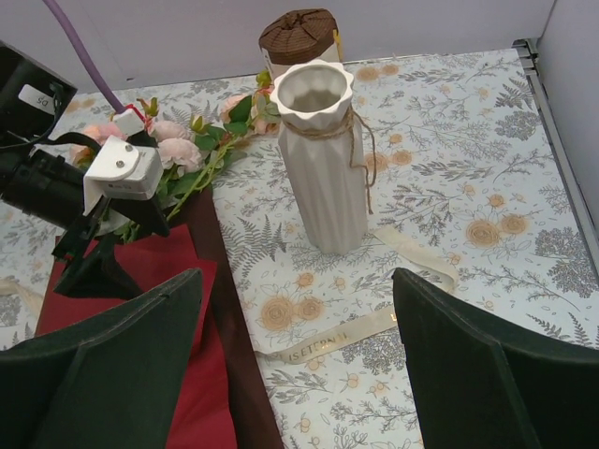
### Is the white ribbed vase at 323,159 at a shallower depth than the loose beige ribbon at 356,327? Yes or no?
Yes.

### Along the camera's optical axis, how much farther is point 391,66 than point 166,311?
Approx. 54.2 cm.

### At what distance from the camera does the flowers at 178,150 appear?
Approx. 56.1 cm.

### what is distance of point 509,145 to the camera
Approx. 52.4 cm.

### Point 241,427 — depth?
Approx. 39.4 cm.

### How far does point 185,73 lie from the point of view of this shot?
Approx. 74.1 cm.

